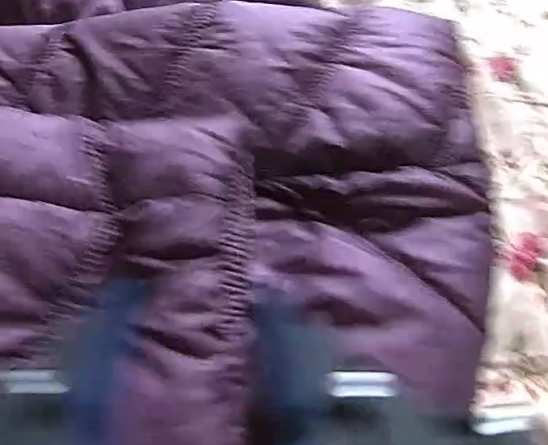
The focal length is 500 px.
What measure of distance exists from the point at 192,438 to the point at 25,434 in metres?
0.05

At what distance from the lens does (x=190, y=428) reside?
0.349ft

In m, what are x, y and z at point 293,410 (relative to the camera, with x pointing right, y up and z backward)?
(0.004, -0.031, -0.077)

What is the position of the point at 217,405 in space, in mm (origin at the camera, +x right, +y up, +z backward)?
(-12, -43, -110)

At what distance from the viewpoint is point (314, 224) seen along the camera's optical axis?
149 mm

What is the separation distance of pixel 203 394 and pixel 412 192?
8.7 centimetres

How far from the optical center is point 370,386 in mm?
83

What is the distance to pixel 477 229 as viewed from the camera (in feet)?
0.49

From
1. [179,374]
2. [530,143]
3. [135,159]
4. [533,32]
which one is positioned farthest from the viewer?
[533,32]

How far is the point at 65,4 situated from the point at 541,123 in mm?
246

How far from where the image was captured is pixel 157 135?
0.14 metres

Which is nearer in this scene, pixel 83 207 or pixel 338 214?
pixel 83 207

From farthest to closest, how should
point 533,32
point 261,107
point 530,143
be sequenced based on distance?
point 533,32 > point 530,143 > point 261,107

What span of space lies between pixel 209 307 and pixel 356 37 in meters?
0.12

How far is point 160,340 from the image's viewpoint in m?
0.12

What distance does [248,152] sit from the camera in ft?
0.50

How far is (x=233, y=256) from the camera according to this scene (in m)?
0.13

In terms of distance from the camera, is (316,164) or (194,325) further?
(316,164)

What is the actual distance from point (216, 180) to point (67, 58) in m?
0.08

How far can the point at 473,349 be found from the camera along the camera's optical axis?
13.1 centimetres

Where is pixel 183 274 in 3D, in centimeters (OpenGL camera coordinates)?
(-2.3, -1.3, -12.3)

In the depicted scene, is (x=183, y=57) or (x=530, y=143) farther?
(x=530, y=143)

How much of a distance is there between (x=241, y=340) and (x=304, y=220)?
0.154 ft
